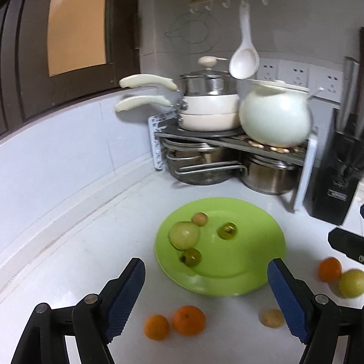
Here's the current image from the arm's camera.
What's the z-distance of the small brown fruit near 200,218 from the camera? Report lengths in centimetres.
35.0 cm or so.
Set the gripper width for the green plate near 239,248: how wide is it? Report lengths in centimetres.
I'd estimate 21.8 cm.
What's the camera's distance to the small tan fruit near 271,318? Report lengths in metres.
0.204 m, roughly.
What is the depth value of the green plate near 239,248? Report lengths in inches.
It's roughly 12.5 in from the lens.
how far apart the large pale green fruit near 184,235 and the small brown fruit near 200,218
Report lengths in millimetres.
About 66 mm, straight-line.
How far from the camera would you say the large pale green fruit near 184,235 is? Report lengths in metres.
Approximately 0.293 m.
